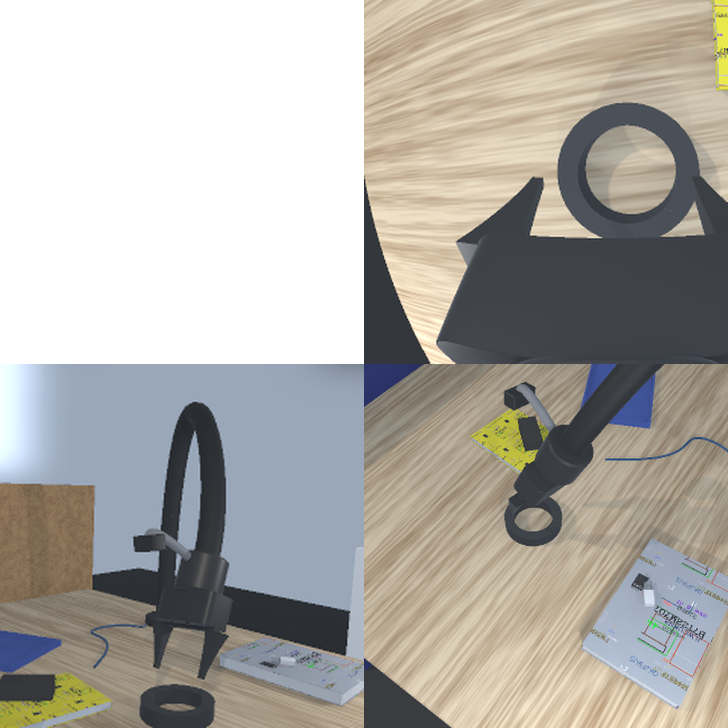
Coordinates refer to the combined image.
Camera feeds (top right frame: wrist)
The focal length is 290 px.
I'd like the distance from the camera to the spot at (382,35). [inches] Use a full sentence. The spot at (382,35) is at a depth of 12.8 inches.
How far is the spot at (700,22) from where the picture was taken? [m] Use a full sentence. The camera is separated from the spot at (700,22) by 0.186 meters.
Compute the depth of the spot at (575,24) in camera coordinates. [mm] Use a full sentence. The z-distance from the camera to the spot at (575,24) is 227 millimeters.
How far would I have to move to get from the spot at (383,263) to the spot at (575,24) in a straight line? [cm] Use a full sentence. Measured in 3D, the distance from the spot at (383,263) to the spot at (575,24) is 225.0 centimeters.
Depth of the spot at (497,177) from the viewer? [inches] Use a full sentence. The range from the camera to the spot at (497,177) is 11.2 inches.
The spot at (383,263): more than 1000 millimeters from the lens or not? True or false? True.
